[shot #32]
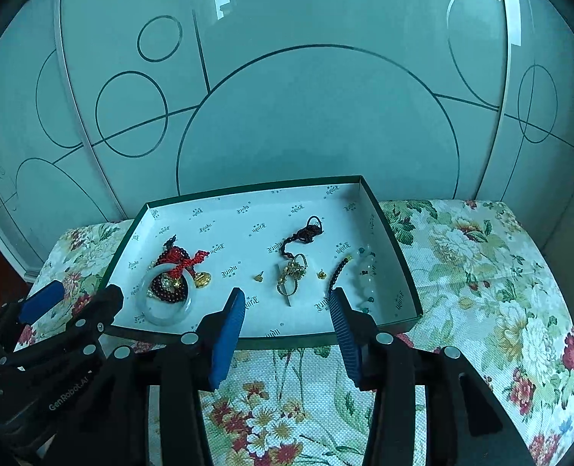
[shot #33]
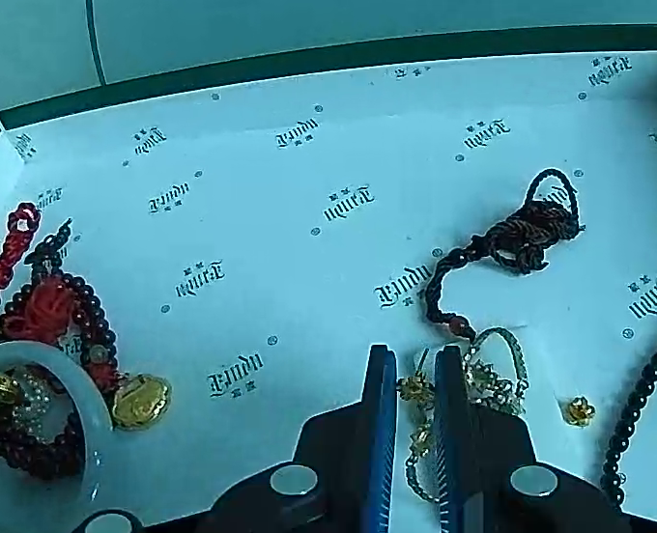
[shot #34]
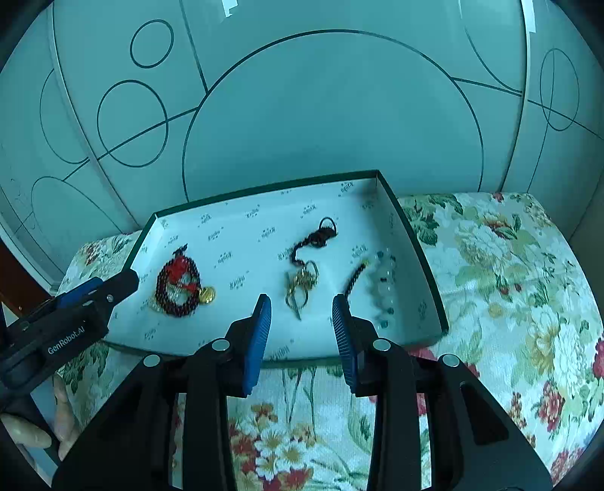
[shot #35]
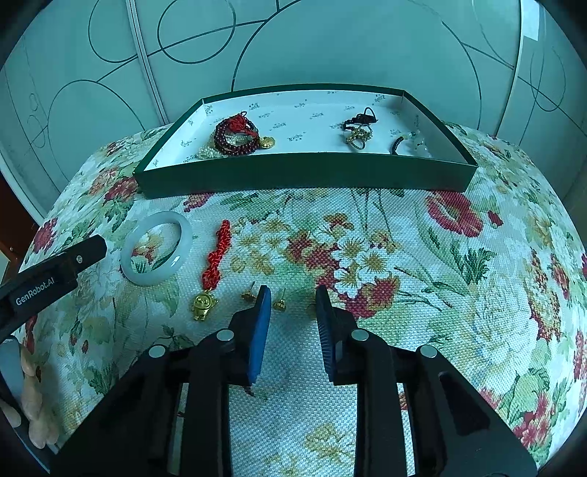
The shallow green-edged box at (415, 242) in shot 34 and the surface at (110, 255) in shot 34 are 47.6 cm apart.
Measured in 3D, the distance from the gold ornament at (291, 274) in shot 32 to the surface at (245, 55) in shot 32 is 26.9 cm.
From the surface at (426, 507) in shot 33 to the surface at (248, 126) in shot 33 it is 17.2 cm.
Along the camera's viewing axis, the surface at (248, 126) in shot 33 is 25.0 cm out.
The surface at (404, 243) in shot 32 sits 25.9 cm from the camera.
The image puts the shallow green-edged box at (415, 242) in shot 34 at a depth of 19.1 cm.
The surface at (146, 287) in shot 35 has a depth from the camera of 14.2 cm.
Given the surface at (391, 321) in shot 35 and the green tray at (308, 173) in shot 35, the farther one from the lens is the green tray at (308, 173) in shot 35.
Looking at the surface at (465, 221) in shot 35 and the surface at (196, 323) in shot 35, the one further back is the surface at (465, 221) in shot 35.
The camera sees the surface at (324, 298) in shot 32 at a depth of 21.8 cm.
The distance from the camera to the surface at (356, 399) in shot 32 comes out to 14.6 cm.
